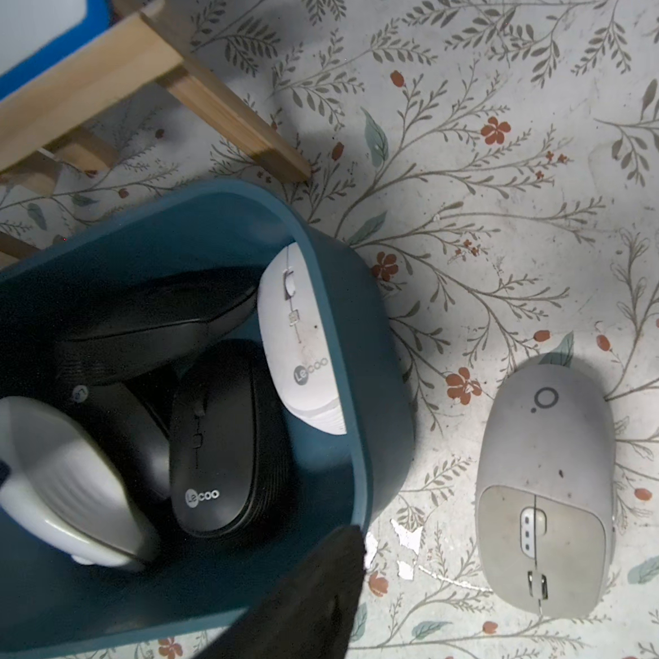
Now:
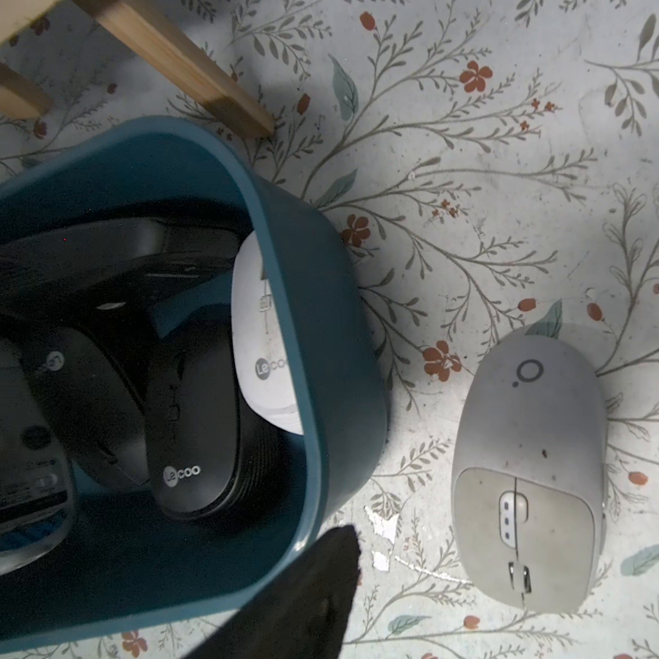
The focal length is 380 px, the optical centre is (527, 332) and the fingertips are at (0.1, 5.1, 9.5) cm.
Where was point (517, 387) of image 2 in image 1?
[535, 412]
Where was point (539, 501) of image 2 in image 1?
[556, 516]
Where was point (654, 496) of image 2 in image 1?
[658, 511]
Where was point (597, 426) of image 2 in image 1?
[606, 447]
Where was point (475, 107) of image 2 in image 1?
[495, 158]
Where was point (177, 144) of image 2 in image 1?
[238, 201]
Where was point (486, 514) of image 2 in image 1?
[508, 528]
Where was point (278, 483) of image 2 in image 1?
[289, 505]
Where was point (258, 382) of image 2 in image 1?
[297, 387]
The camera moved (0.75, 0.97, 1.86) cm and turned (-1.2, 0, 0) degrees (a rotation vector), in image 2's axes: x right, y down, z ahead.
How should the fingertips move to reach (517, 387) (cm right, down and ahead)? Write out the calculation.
Match in image 1: (535, 412)
Lens distortion: small
With the camera's turn undone = (535, 412) rotated by (1.2, 0, 0) degrees = (535, 404)
Parallax in x = 535 − 517 = 18 px
Pixels from centre = 535 − 527 = 8 px
Depth = (focal length × move right − pixels from centre × move ahead) / parallax = (380 × 0.75 − 8 × 1.86) / 18 = (285 − 14.88) / 18 = 270.12 / 18 = 15.0 cm
Right of the camera ≈ -0.4 cm
Down from the camera ≈ 2.0 cm
Offset = (right, down, depth) − fingertips = (-0.4, 2.0, 15.0) − (0.1, 5.1, 9.5) = (-0.5, -3.1, 5.5) cm
Between the fingers? no
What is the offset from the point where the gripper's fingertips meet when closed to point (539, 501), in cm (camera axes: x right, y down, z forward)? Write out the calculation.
Match in image 1: (556, 516)
Lens distortion: small
With the camera's turn undone = (556, 516) rotated by (1.2, 0, 0) degrees = (556, 506)
Parallax in x = 556 − 539 = 17 px
Pixels from centre = 556 − 527 = 29 px
Depth = (focal length × move right − pixels from centre × move ahead) / parallax = (380 × 0.75 − 29 × 1.86) / 17 = (285 − 53.94) / 17 = 231.06 / 17 = 13.6 cm
Right of the camera ≈ 0.4 cm
Down from the camera ≈ 5.7 cm
Offset = (right, down, depth) − fingertips = (0.4, 5.7, 13.6) − (0.1, 5.1, 9.5) = (0.3, 0.6, 4.1) cm
Between the fingers? no
